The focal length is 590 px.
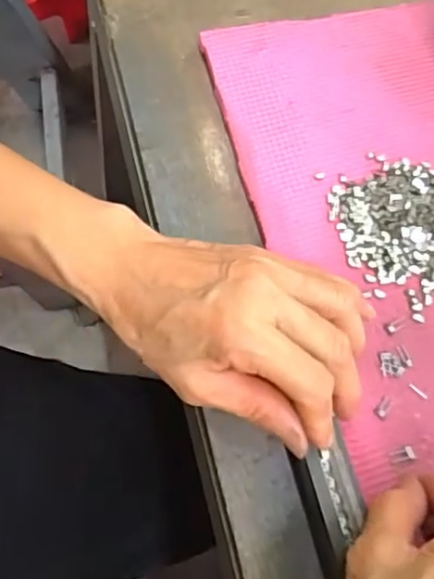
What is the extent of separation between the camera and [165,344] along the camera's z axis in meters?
0.27

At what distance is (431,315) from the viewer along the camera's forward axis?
0.35 metres

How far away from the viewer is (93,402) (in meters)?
0.53

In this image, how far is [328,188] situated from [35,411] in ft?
1.01

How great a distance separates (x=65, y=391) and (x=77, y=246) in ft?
0.89

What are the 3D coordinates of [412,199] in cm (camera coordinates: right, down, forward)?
(11.6, -5.5, 35.5)

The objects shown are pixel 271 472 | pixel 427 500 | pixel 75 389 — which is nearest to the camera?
pixel 427 500

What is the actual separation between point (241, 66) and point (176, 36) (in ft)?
0.18

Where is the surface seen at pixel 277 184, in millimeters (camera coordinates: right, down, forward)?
(37, -65, 358)

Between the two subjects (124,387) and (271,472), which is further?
(124,387)

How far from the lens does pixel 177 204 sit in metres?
0.36

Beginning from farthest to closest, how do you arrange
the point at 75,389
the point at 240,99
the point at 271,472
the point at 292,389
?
the point at 75,389 > the point at 240,99 > the point at 271,472 > the point at 292,389

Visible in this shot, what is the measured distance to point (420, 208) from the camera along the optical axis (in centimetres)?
35.5

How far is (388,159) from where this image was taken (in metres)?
0.37

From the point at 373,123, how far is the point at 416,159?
0.117ft

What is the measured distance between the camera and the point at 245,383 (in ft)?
0.93

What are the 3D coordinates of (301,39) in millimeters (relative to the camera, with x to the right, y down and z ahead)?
(58, -172, 385)

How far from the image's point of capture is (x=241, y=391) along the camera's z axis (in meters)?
0.28

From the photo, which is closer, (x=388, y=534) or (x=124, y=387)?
(x=388, y=534)

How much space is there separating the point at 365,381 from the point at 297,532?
82 millimetres

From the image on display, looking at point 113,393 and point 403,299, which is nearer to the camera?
point 403,299

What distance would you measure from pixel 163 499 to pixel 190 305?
0.28 meters

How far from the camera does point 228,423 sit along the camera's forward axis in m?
0.33
